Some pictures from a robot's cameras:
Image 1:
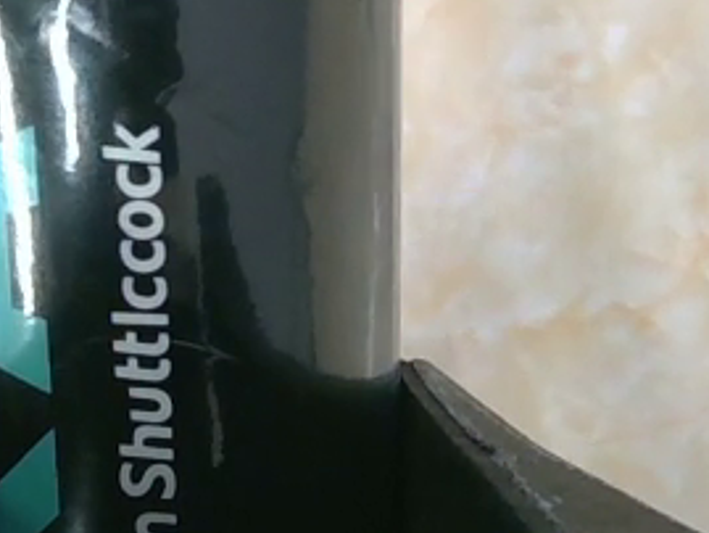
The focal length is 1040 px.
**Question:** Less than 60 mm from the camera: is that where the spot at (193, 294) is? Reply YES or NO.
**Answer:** NO

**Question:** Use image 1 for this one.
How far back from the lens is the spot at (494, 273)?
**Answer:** Around 373 mm.

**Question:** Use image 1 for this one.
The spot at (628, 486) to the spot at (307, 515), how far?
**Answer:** roughly 241 mm

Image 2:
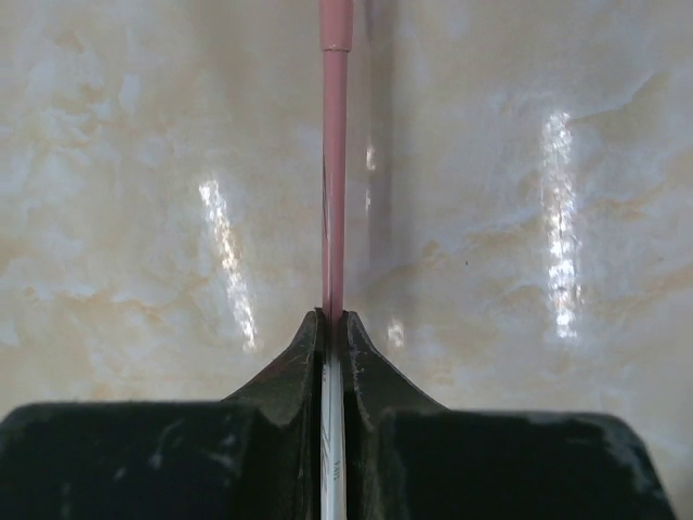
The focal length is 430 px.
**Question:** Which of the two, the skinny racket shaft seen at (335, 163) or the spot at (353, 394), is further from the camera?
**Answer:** I'd go with the skinny racket shaft seen at (335, 163).

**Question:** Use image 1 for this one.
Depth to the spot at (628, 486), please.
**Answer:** About 333 mm from the camera.

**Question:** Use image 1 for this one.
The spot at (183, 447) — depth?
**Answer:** Estimated at 105 mm.

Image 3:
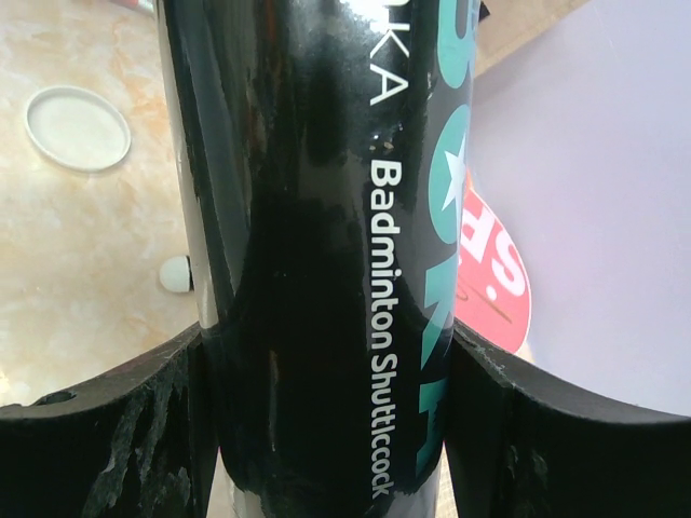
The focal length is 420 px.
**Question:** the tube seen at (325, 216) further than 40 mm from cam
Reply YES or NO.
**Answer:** YES

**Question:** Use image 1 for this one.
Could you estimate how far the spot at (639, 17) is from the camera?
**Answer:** I'd estimate 346 mm.

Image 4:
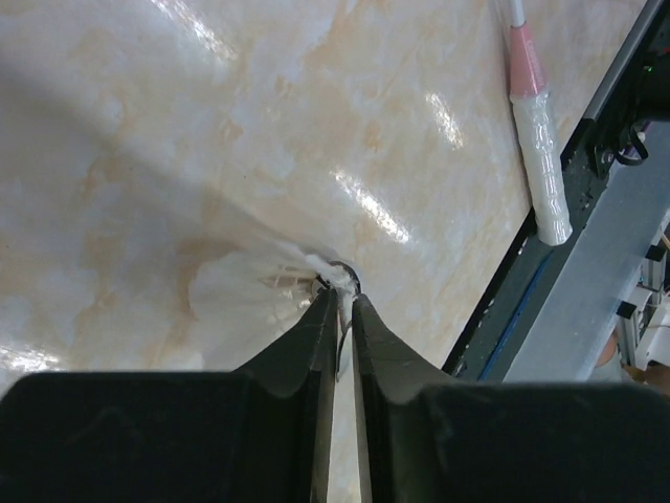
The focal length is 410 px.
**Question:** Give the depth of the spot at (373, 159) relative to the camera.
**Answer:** Around 210 mm.

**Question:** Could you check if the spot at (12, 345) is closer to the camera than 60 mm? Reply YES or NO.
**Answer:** NO

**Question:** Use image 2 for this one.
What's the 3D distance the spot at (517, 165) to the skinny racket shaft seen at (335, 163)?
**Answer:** Approximately 59 mm.

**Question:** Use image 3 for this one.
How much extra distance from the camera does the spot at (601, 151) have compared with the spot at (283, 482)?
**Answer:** 464 mm more distance.

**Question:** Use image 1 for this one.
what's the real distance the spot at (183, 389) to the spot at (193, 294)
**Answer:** It comes to 10 mm.

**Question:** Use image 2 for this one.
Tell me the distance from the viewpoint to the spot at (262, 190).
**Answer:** The spot at (262, 190) sits about 156 mm away.

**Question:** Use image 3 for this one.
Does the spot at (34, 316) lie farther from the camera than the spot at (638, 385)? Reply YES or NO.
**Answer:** NO

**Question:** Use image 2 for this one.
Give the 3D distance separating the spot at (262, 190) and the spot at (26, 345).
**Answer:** That's roughly 153 mm.

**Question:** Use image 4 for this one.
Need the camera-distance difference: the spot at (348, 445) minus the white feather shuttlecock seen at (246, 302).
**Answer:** My estimate is 102 mm.

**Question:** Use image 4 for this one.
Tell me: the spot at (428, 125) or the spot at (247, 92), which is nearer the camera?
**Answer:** That would be the spot at (247, 92).

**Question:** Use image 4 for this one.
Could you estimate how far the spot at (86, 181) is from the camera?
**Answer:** Around 128 mm.

